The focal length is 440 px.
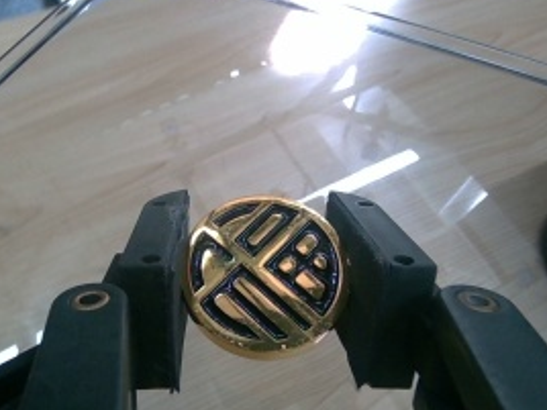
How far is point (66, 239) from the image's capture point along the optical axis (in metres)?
0.215

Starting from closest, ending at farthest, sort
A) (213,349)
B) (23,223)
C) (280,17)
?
(213,349), (23,223), (280,17)

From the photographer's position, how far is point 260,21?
34.6cm

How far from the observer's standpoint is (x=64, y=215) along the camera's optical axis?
8.80 inches

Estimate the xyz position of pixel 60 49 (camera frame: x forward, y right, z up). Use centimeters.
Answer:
(30.9, -15.6, 11.4)

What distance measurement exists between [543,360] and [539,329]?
0.176 meters

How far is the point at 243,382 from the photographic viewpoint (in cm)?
18.3

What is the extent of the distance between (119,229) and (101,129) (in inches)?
3.04

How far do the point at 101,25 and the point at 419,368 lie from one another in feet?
1.122

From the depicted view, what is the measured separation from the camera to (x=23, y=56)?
30.2 centimetres

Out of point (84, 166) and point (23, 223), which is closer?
point (23, 223)

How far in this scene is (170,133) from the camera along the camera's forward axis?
266mm

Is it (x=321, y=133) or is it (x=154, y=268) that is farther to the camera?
(x=321, y=133)

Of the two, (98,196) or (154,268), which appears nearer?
(154,268)

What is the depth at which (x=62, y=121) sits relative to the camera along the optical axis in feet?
0.871

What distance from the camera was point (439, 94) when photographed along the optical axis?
30.7cm

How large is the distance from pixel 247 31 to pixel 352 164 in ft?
0.478

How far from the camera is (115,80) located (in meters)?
0.292

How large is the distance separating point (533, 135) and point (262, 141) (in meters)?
0.165

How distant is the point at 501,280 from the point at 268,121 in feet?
0.499

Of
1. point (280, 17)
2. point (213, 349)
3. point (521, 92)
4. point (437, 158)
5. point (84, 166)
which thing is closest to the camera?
point (213, 349)

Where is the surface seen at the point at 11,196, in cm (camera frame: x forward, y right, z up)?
(22.8, -14.4, 0.5)

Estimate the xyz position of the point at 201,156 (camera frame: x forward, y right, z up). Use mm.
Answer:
(257, -43, 29)
